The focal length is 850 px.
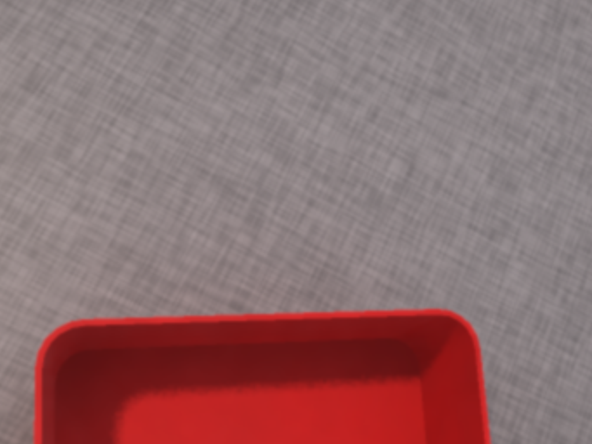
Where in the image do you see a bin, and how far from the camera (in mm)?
[276, 430], 367 mm

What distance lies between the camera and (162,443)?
0.36m

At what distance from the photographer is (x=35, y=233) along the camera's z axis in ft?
1.22

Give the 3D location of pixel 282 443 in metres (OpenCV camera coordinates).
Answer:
(-0.006, 0.096, 0.366)

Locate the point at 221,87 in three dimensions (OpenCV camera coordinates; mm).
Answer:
(-35, -64, 409)

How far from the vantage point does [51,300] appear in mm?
367

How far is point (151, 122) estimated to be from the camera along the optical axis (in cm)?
39.7

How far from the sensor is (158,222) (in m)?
0.39

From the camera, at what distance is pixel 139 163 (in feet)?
1.28

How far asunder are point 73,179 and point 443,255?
0.17 meters

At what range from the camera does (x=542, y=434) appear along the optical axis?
1.293 feet

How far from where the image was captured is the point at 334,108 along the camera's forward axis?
41.8 cm
